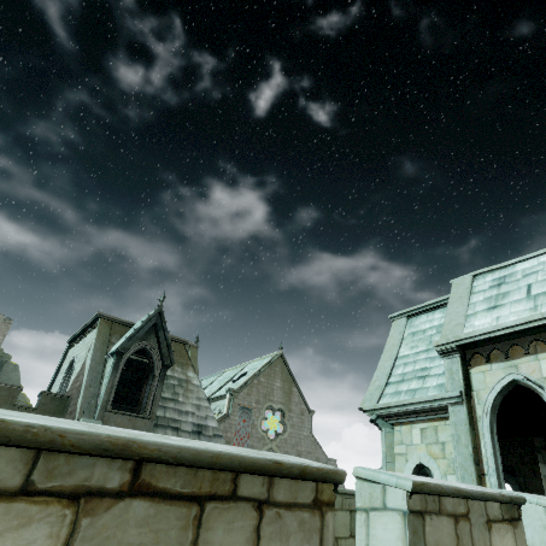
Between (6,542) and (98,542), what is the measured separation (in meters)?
0.33

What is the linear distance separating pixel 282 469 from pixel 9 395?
21782 millimetres

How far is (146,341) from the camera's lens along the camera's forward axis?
68.1 ft

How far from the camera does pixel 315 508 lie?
92.8 inches

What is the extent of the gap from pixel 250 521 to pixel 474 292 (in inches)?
478

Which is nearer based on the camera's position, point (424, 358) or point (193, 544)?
point (193, 544)

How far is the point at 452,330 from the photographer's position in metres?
11.2

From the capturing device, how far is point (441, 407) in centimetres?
1065

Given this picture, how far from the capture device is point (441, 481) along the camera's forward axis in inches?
142

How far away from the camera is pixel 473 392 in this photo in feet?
34.2

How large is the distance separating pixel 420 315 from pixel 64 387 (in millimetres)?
20759

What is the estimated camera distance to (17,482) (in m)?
1.60

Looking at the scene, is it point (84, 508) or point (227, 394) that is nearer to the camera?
point (84, 508)

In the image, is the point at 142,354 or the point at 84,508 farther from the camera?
the point at 142,354

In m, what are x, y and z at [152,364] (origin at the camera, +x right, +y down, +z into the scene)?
(-6.50, 5.16, 21.88)

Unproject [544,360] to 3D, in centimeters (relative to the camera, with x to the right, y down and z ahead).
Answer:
(712, 233, 925)

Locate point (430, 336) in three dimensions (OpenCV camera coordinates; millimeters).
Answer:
(5925, 2432, 13695)

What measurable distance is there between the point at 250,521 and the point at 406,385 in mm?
11567

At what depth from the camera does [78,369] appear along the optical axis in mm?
21804

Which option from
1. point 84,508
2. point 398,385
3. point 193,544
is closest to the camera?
point 84,508

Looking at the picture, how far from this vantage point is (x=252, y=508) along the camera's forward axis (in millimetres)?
2123

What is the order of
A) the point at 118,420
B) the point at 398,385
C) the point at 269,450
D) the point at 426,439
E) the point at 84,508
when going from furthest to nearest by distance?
the point at 269,450, the point at 118,420, the point at 398,385, the point at 426,439, the point at 84,508

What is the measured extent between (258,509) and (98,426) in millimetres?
1006
